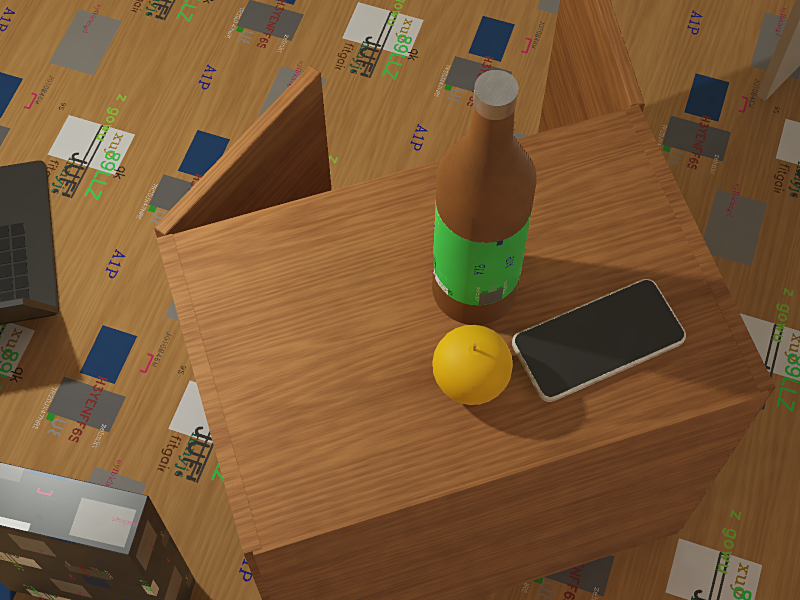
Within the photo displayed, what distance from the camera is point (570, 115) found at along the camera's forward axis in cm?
150.7

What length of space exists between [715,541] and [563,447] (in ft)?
1.56

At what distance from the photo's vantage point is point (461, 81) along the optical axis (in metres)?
1.78

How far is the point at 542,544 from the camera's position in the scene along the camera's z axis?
1346 mm

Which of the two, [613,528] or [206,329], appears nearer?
[206,329]

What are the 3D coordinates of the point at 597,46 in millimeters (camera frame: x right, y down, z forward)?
(200, -257, 1341)

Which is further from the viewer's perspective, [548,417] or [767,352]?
[767,352]

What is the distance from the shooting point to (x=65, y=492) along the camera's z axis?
1206 millimetres

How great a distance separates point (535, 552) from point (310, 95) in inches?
20.42

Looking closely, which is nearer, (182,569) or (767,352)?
(182,569)

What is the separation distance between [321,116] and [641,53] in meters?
0.63

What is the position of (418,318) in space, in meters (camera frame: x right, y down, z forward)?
(0.016, 0.016, 1.160)

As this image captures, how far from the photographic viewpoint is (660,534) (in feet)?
4.86

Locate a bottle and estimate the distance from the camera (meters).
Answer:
(483,209), 0.984 meters

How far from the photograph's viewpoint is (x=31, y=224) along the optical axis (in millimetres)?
1670

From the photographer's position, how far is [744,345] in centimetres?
114.8

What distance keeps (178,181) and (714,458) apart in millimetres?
799

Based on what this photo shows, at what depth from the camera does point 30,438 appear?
155.6 cm
